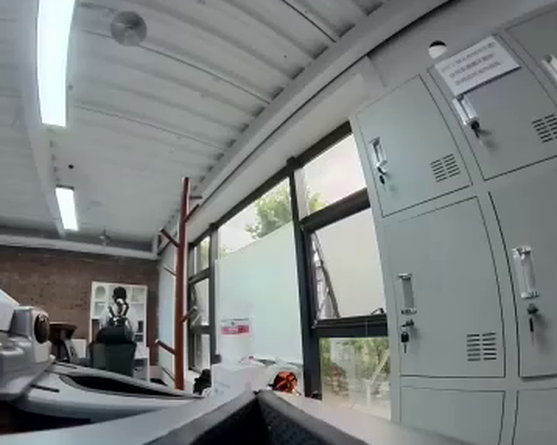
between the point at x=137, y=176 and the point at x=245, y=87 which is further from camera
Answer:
the point at x=137, y=176
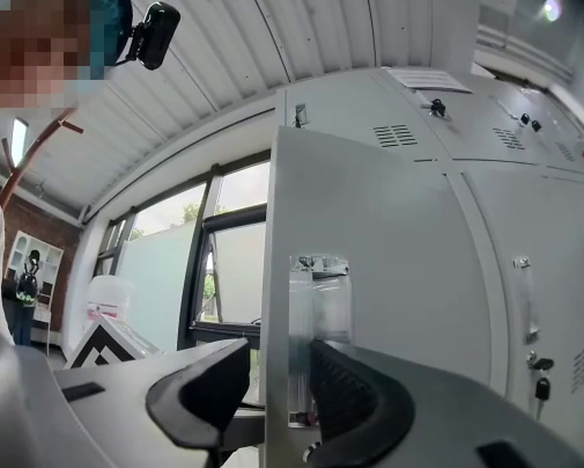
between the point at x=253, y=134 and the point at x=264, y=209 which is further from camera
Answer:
the point at x=253, y=134
